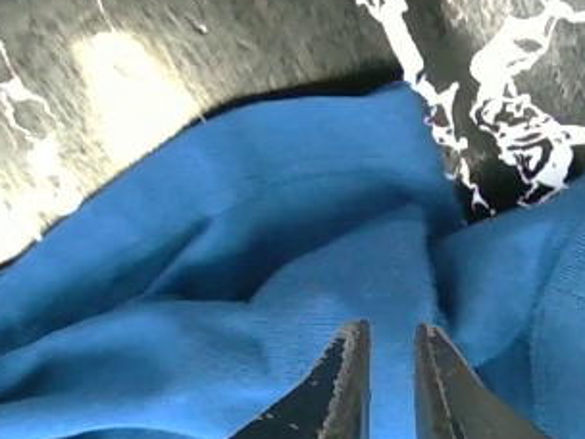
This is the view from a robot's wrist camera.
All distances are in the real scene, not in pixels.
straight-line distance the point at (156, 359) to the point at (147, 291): 0.027 m
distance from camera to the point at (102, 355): 0.217 m
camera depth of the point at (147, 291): 0.227 m
